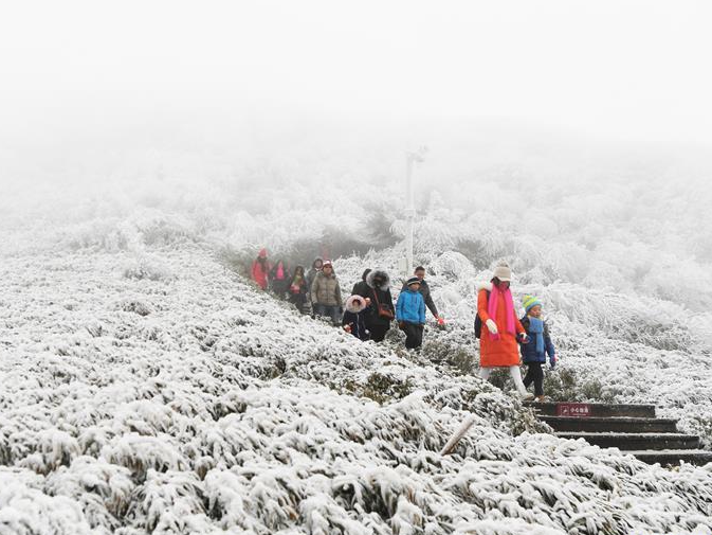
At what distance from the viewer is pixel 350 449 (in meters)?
5.15

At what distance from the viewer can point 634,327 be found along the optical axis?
1595 cm

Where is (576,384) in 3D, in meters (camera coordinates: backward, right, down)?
(-11.64, 3.89, 2.07)

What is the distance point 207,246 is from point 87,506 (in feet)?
47.8

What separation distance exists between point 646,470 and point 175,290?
883cm

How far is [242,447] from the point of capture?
4.99m

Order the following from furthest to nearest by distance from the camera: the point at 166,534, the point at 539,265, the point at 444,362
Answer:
1. the point at 539,265
2. the point at 444,362
3. the point at 166,534

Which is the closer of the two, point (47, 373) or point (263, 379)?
point (47, 373)

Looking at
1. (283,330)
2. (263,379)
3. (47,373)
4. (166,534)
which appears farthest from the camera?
(283,330)

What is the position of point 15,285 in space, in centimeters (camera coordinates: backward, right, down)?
(-1135, -627, 33)

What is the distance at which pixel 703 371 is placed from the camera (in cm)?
1299

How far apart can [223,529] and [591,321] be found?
13531mm

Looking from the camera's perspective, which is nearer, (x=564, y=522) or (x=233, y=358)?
(x=564, y=522)

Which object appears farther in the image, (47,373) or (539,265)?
(539,265)

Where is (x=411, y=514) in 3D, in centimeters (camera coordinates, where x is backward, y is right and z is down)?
(-453, 38, 174)

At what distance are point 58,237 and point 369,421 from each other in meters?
14.9

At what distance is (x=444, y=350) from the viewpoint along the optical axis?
480 inches

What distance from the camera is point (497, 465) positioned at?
5.72m

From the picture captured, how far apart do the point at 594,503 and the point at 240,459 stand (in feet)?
9.21

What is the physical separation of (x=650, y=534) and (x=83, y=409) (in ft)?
14.8

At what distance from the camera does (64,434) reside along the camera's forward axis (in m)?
4.48

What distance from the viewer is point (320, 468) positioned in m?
4.78

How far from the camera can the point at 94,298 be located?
10303mm
